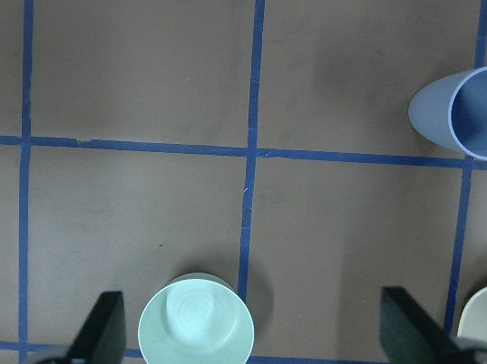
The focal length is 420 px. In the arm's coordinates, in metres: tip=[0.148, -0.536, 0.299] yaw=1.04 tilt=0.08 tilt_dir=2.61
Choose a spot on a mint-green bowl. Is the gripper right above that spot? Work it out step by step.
Mint-green bowl: pixel (196, 323)
Going straight down, the gripper lands at: (231, 189)
Offset right in the picture ≈ -0.043 m
Offset up in the picture ≈ -0.152 m
Picture right, in the arm's axes = (cos(yaw), sin(yaw)) = (cos(1.04), sin(1.04)) = (0.506, 0.862)
Picture up, in the arm's axes = (-sin(yaw), cos(yaw)) = (-0.862, 0.506)
Move = offset right · picture right + offset up · picture up = -0.043 · (0.506, 0.862) + (-0.152) · (-0.862, 0.506) = (0.109, -0.114) m
New position = tip + move = (0.148, -0.536) + (0.109, -0.114) = (0.257, -0.650) m
Distance to move = √(0.109² + (-0.114)²) = 0.158 m
Lined up (within 0.02 m)? 0.158 ≥ 0.02, so no
